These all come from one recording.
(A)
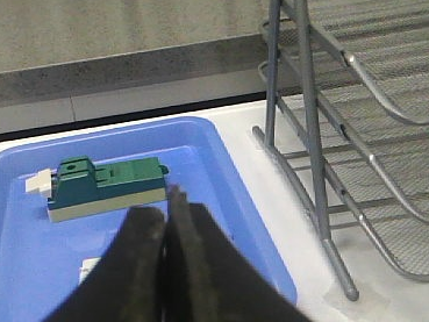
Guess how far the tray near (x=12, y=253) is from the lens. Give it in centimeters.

52.9cm.

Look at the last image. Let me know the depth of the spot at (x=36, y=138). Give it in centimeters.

72.7cm.

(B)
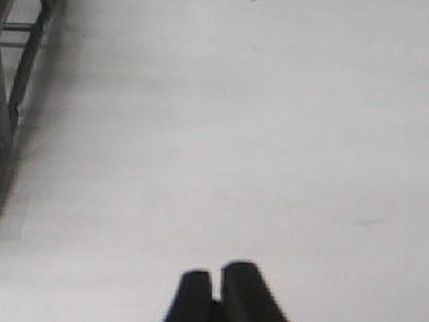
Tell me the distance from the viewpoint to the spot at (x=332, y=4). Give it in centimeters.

67.4cm.

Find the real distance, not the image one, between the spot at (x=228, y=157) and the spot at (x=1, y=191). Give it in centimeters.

15.6cm.

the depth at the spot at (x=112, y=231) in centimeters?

48.1cm.

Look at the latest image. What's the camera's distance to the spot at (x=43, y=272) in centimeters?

45.6cm.

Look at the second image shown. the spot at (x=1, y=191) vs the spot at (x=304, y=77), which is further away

The spot at (x=304, y=77).

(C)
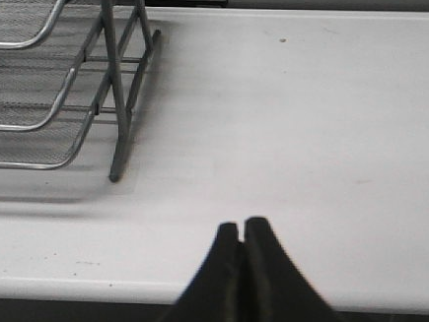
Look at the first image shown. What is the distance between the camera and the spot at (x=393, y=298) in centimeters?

46.4cm.

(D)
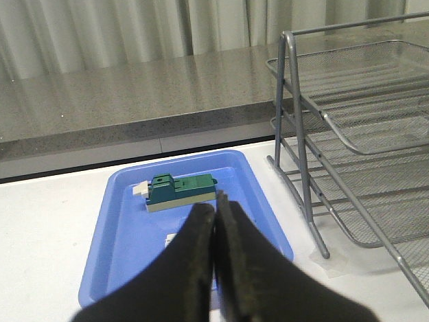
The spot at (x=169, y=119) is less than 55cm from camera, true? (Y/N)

N.

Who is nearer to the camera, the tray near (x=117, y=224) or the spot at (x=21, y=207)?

The tray near (x=117, y=224).

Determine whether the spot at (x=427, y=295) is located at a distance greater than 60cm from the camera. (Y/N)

N.

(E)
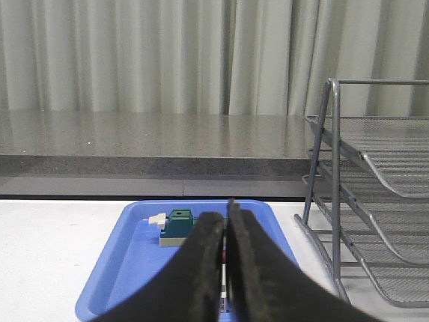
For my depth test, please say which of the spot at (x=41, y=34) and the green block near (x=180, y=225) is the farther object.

The spot at (x=41, y=34).

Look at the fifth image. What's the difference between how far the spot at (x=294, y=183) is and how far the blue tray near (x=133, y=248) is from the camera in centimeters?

19.5cm.

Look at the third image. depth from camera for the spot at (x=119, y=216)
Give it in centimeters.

45.7cm.

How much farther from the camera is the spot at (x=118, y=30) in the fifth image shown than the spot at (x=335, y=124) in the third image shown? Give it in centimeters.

74.0cm.

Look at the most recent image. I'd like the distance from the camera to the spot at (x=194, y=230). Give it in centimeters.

10.8cm.

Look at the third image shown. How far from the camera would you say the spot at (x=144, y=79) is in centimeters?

60.7cm.

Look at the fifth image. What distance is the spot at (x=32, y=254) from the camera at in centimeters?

56.8cm.

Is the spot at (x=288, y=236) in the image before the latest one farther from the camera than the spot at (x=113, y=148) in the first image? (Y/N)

N.

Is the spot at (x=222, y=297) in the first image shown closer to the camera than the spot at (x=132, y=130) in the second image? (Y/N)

Y.

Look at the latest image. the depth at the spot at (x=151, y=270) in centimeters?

52.0cm.

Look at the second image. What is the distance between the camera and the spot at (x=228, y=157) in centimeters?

53.2cm.

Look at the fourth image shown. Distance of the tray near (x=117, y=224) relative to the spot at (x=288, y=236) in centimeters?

27.1cm.

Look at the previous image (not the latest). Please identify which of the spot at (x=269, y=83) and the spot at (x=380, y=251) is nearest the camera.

The spot at (x=380, y=251).

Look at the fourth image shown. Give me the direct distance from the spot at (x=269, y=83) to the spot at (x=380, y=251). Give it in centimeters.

49.3cm.

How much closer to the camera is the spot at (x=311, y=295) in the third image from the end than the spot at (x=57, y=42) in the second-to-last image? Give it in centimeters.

109.2cm.

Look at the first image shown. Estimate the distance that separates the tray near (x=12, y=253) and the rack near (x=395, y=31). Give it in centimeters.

40.6cm.

